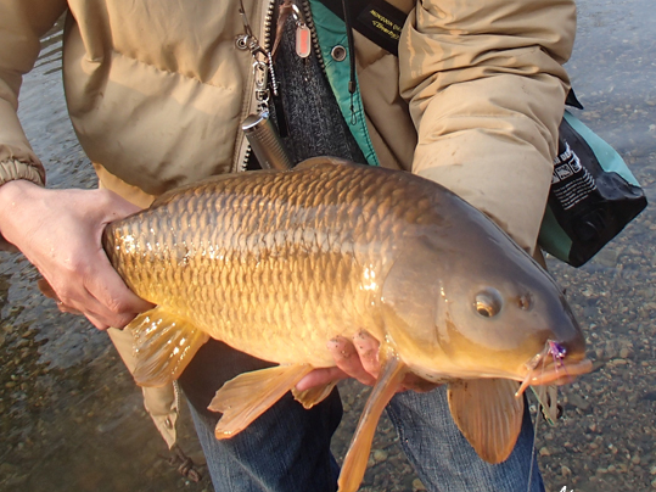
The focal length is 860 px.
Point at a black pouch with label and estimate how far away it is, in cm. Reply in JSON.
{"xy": [587, 195], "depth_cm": 79.9}
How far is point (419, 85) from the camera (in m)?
0.803
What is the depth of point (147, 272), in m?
0.754
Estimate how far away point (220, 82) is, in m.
0.762
